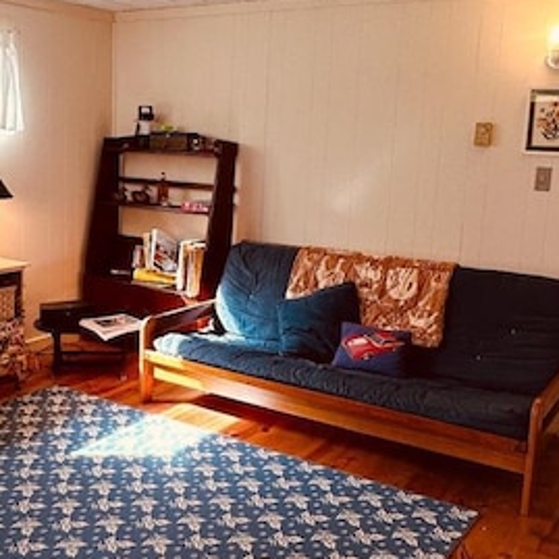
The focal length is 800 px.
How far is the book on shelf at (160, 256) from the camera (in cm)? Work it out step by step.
Edge pixels: (159, 227), (159, 275)
Actual span ~ 32.9 cm
Span in the image = 275 - 227 = 48 px
Depth = focal length * actual span / span in the image = 800 * 32.9 / 48 = 548.3 cm
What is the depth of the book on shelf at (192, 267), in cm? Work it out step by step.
Edge pixels: (193, 239), (187, 301)
Actual span ~ 40.2 cm
Span in the image = sqrt((193 - 187)**2 + (301 - 239)**2) = 62 px
Depth = focal length * actual span / span in the image = 800 * 40.2 / 62 = 518.7 cm
